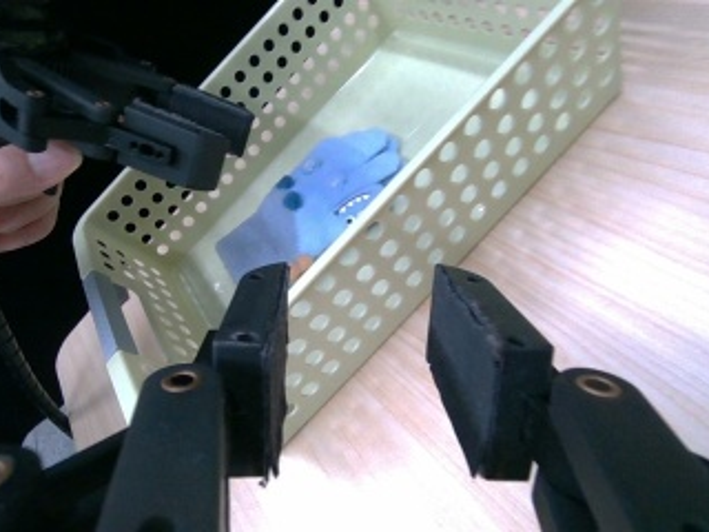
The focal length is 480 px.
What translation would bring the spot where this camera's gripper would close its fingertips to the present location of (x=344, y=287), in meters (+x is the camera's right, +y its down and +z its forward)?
(-0.003, 0.003, 0.096)

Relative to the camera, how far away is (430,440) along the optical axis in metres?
0.221

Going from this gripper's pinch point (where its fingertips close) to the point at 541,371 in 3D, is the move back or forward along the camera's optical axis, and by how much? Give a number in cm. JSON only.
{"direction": "back", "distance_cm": 4.1}

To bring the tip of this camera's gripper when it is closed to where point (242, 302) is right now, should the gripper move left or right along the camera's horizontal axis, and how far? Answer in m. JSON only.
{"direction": "left", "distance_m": 0.018}

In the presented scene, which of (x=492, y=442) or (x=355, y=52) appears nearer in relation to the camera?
(x=492, y=442)

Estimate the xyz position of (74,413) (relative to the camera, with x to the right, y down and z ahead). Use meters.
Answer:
(-0.218, 0.115, 0.356)

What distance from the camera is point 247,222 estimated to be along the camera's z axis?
1.026 feet

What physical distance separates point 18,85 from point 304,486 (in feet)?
0.694

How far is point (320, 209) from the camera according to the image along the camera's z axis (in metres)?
0.295

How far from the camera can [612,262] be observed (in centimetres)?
22.2

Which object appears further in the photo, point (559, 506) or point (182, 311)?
point (182, 311)

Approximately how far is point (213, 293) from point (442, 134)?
0.215 meters

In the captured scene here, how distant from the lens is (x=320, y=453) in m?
0.243

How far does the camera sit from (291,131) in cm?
38.0

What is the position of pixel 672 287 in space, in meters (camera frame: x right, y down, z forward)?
(0.128, 0.009, 0.207)

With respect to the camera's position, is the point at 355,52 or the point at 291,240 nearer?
the point at 291,240

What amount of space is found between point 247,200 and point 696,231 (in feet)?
0.934

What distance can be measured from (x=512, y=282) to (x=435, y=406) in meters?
0.070

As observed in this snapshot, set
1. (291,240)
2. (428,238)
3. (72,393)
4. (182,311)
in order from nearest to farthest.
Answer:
(428,238) < (291,240) < (182,311) < (72,393)

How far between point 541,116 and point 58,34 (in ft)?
0.738

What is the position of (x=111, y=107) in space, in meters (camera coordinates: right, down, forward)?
(-0.090, -0.059, 0.170)

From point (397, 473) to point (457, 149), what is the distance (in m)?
0.146

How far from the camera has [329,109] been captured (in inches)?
14.98

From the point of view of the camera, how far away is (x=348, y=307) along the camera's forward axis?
0.219m

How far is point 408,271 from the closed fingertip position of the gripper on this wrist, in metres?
0.123

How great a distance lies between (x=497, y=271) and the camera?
0.247 m

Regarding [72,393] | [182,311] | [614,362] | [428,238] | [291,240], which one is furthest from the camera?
[72,393]
